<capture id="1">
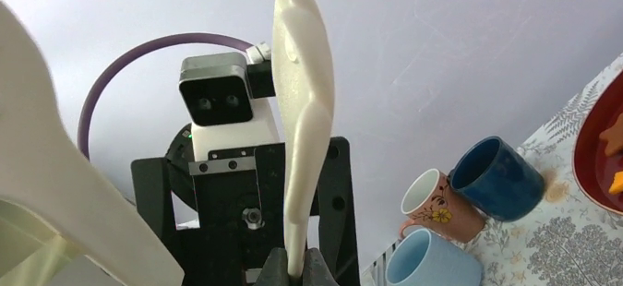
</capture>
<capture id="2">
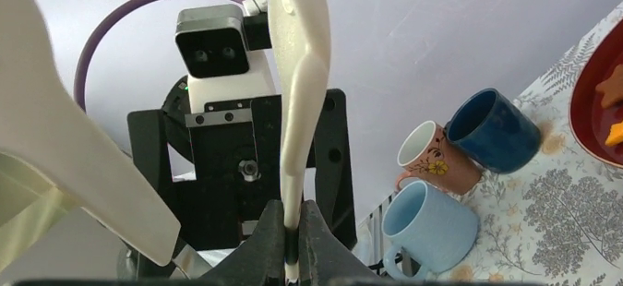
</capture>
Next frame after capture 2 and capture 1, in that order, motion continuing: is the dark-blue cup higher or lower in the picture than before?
lower
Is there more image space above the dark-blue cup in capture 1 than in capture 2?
yes
